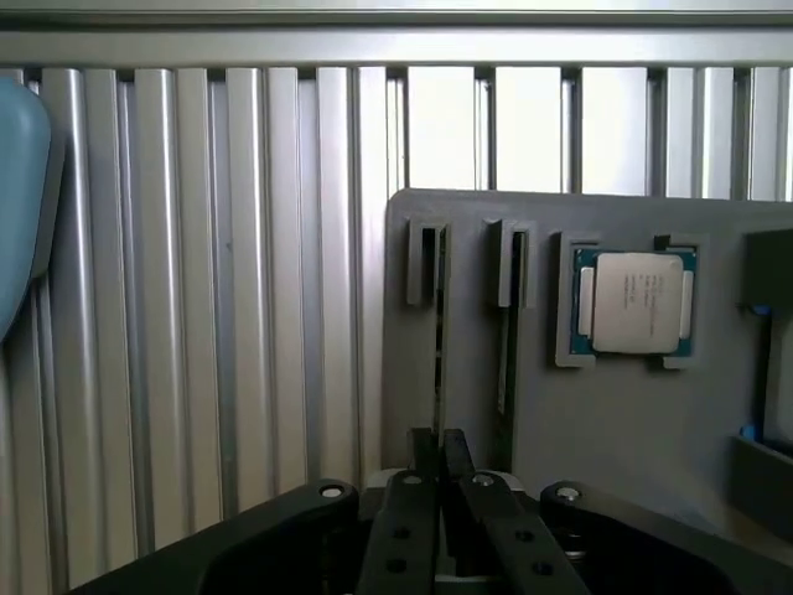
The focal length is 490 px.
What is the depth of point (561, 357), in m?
0.204
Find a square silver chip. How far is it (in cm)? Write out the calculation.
Pixel: (637, 284)
Opposite edges: (635, 354), (640, 253)
Span in the image = sqrt((640 - 635)**2 + (354 - 253)**2) = 101 px
Actual span ~ 4.1 cm
Distance = focal length * actual span / span in the image = 490 * 4.1 / 101 = 19.9 cm
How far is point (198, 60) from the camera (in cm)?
21.5
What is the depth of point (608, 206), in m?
0.212
